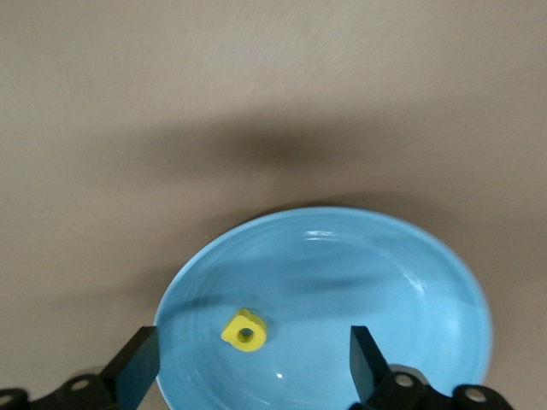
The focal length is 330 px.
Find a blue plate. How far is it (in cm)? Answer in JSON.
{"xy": [318, 271], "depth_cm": 19.9}
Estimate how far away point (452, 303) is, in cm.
19.5
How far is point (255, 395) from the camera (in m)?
0.228
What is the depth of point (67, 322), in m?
0.217
